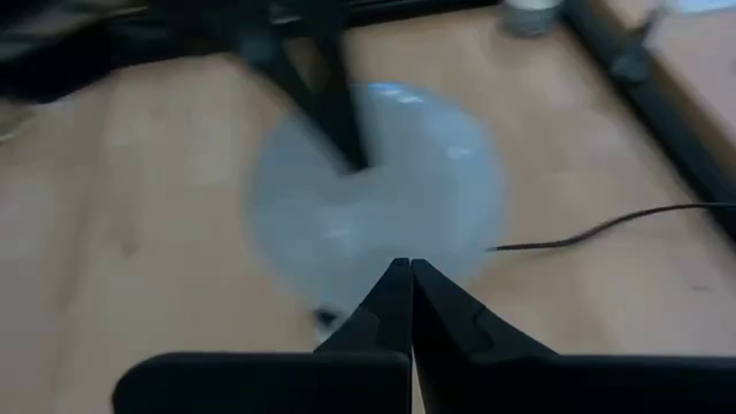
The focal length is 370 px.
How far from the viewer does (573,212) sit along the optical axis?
31.4 cm

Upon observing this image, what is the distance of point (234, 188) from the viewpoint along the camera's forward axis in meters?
0.34

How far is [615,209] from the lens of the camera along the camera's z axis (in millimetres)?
314

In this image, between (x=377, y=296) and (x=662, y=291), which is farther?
(x=662, y=291)

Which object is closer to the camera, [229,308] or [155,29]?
[229,308]

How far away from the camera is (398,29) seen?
450 millimetres

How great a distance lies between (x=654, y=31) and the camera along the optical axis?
1.413 ft

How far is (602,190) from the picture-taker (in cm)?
32.4

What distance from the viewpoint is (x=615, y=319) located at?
0.27 m

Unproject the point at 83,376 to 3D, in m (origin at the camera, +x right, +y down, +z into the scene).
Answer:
(-0.202, 0.118, 0.260)

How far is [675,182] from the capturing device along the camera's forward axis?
32.6 centimetres

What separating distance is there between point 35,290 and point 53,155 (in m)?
0.14

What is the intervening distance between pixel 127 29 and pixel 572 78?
48.7 cm

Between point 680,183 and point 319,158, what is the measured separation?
0.36 metres

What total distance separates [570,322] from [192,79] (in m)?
0.43

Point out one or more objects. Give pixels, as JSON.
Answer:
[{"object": "black cord", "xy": [599, 228]}]

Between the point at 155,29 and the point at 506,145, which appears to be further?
the point at 155,29

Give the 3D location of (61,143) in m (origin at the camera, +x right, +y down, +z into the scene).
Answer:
(-0.313, -0.066, 0.374)
